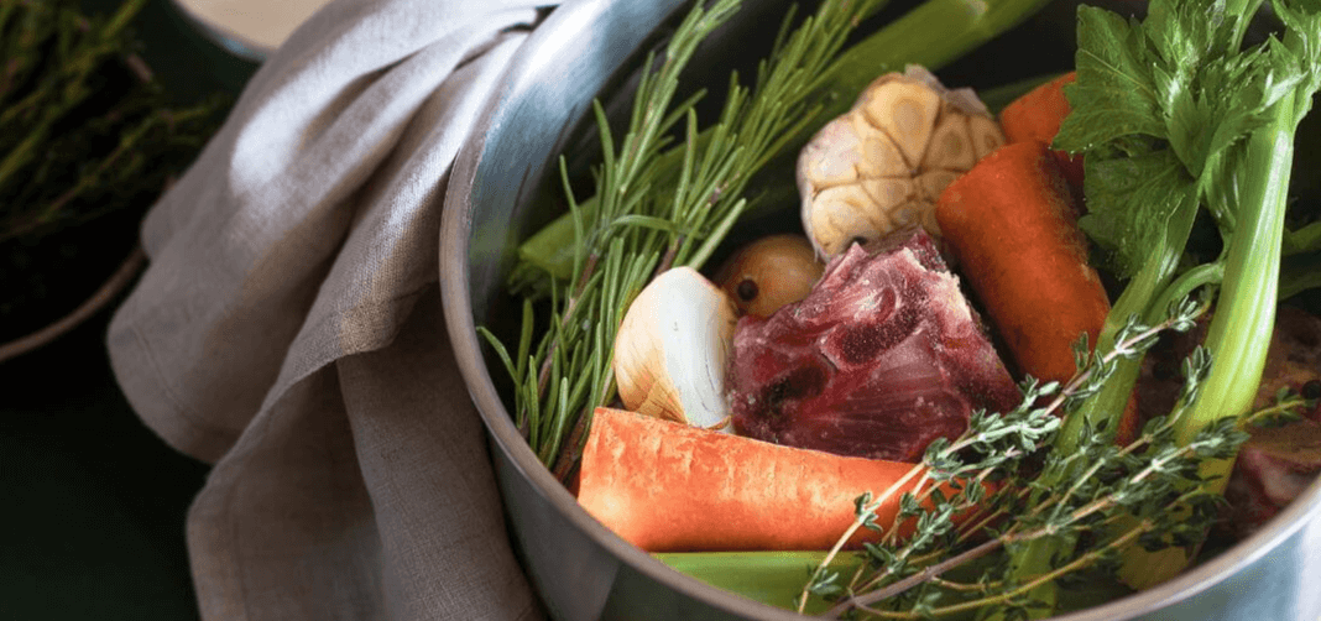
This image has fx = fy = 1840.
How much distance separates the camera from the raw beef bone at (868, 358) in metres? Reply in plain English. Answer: About 0.500 metres.
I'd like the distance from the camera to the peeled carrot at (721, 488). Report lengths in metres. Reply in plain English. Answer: Roughly 0.490 metres from the viewpoint.
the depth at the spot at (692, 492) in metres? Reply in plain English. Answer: Looks like 0.490 metres.
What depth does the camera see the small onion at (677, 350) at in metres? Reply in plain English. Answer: 0.512 metres, roughly.
